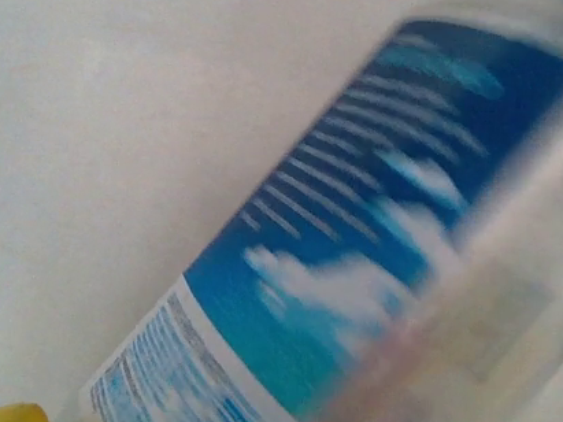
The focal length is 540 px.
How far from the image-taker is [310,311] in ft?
0.24

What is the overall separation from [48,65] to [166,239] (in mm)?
49

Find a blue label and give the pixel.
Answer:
[407,300]

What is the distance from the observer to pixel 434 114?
0.08 meters

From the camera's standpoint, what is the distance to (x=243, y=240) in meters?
0.08

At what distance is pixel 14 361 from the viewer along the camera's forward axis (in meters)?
0.13

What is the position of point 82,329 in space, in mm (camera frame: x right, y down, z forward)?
(-47, 28, 129)

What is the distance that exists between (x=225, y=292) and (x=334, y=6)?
8.4cm

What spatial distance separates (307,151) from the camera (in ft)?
0.27

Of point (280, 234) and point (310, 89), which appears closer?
point (280, 234)

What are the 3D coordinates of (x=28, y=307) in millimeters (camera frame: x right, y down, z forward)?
(-59, 23, 129)

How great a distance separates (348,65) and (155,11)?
0.156 feet

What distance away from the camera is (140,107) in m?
0.13

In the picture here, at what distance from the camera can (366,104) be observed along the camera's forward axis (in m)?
0.08

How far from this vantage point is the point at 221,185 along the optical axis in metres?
0.13

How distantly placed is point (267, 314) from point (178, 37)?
0.266 ft

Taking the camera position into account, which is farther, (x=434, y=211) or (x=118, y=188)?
(x=118, y=188)

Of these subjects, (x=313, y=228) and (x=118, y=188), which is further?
(x=118, y=188)
